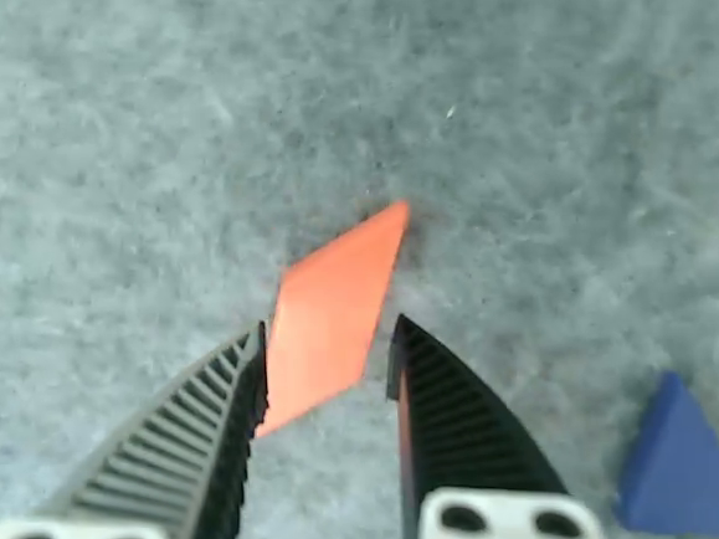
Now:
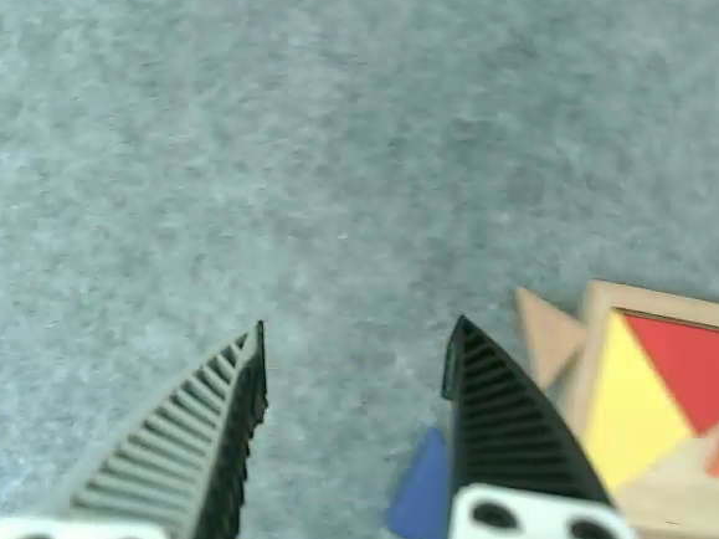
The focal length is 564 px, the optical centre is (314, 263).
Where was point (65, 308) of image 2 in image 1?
[70, 358]
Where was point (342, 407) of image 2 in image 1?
[516, 378]
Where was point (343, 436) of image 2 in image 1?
[526, 417]
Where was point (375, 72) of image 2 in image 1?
out of view
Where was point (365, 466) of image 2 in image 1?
[570, 446]
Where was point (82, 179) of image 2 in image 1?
[5, 168]
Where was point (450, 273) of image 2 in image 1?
[653, 119]
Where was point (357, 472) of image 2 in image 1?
[559, 457]
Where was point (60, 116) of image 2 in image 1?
out of view
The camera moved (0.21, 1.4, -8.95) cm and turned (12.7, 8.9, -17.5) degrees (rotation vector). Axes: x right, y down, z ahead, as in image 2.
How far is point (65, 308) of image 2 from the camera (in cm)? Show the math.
Match in image 1: (70, 358)
Lens distortion: small
Corrected for the turn = (70, 358) rotated by (-12.7, -8.9, 17.5) degrees = (-99, 401)
Disparity in x = -99 - 65 = -164 px
Pixels from centre = -99 - 314 = -413 px
Depth = (focal length * move right - pixels from centre * move ahead) / disparity = (564 * 0.21 - (-413) * (-8.95)) / (-164) = (118.44 - 3696.35) / (-164) = -3577.91 / (-164) = 21.8 cm
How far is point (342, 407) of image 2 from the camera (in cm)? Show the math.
Match in image 1: (516, 378)
Lens distortion: small
Corrected for the turn = (516, 378) rotated by (-12.7, -8.9, 17.5) degrees = (370, 554)
Disparity in y = 554 - 407 = 147 px
Pixels from centre = 554 - 263 = 291 px
Depth = (focal length * move down - pixels from centre * move ahead) / disparity = (564 * 1.4 - 291 * (-8.95)) / 147 = (789.6 - (-2604.45)) / 147 = 3394.05 / 147 = 23.1 cm
